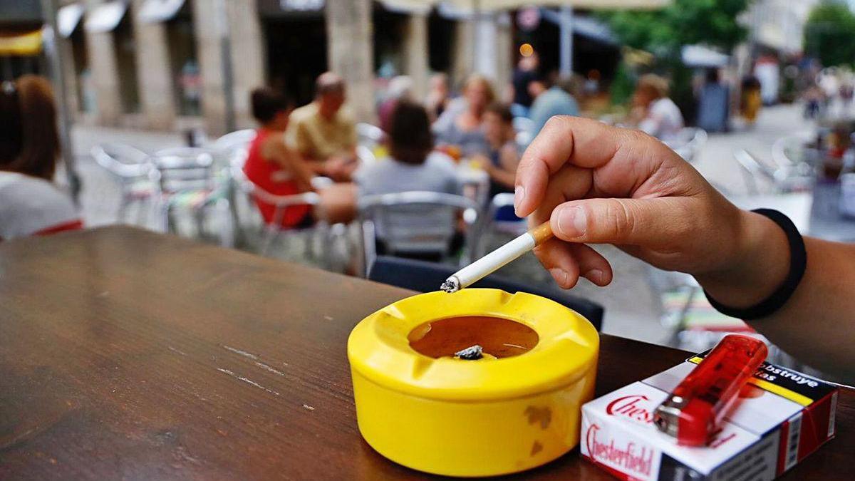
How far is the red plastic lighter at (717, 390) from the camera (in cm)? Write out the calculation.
Endpoints: (749, 336), (678, 443)
Physical span ≈ 12.3 cm
Apparent span = √((749 − 678)² + (443 − 336)²) = 128 px
Focal length ≈ 680 px
Depth = focal length × physical span / apparent span = 680 × 12.3 / 128 = 65.3 cm
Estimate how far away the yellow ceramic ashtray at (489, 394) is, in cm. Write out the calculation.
Endpoints: (348, 363), (598, 363)
Physical span ≈ 24.0 cm
Apparent span = 598 − 348 = 250 px
Depth = focal length × physical span / apparent span = 680 × 24.0 / 250 = 65.3 cm
